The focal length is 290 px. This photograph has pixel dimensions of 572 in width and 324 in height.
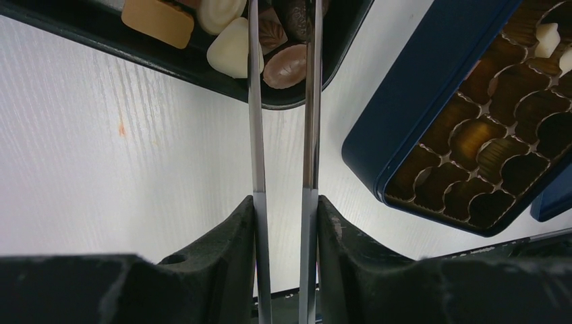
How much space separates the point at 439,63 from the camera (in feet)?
0.60

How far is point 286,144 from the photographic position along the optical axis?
0.23m

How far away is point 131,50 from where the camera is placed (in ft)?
0.47

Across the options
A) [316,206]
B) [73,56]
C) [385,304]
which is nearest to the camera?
[385,304]

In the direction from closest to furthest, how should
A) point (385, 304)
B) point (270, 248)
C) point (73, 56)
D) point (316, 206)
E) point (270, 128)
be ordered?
point (385, 304)
point (316, 206)
point (73, 56)
point (270, 128)
point (270, 248)

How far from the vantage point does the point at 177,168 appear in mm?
210

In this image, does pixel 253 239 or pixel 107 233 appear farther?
pixel 107 233

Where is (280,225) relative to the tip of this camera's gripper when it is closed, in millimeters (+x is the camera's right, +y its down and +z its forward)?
(-8, 40, 123)

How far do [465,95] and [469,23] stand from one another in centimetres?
4.9

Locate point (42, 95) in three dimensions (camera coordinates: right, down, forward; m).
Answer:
(-0.139, -0.038, 0.162)

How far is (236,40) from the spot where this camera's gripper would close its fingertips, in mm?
88

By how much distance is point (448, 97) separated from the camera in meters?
0.17

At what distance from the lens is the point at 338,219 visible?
4.22 inches

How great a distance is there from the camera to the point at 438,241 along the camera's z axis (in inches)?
14.67

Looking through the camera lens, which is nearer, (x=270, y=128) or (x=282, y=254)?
(x=270, y=128)

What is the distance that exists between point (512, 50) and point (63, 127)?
11.38 inches

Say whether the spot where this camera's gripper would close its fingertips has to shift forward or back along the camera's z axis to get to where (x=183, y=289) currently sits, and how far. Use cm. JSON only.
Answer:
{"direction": "back", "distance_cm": 10.5}

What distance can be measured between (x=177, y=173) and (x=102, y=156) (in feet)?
0.16

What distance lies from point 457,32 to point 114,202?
256 mm

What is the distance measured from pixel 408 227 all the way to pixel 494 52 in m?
0.20

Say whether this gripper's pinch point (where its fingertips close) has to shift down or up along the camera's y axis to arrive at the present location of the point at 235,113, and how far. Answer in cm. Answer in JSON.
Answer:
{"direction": "up", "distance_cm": 5.3}

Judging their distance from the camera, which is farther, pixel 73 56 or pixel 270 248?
pixel 270 248

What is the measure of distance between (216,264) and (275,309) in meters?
0.31

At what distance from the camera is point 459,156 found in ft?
0.80

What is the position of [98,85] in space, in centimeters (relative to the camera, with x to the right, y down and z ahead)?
(-11.1, -4.5, 16.7)

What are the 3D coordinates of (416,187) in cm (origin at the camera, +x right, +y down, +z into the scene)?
(11.3, 2.2, 26.1)

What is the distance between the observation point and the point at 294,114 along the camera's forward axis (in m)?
0.22
